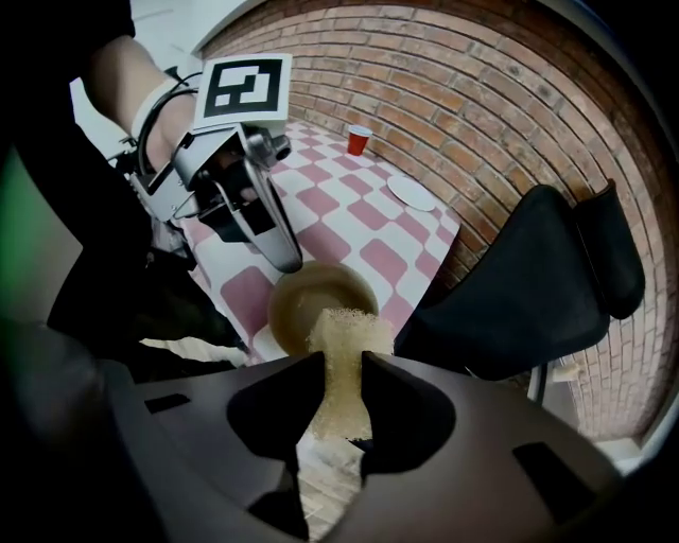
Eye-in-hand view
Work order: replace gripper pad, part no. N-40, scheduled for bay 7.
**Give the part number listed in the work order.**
Part no. N-40

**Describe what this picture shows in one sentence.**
A gripper holds a yellowish sponge near a bowl on a checkered table beside a brick wall, while a person's hand works a second gripper with a square marker on it.

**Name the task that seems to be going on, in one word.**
Cleaning

**Is distance camera to the bowl located at x=309, y=297 smaller than 4 inches? Yes or no?**
no

**How much farther from the viewer is pixel x=415, y=211 than the sponge located at x=346, y=355 (inches)? Leave out the unit.**
10.7

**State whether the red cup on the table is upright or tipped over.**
The red cup is upright.

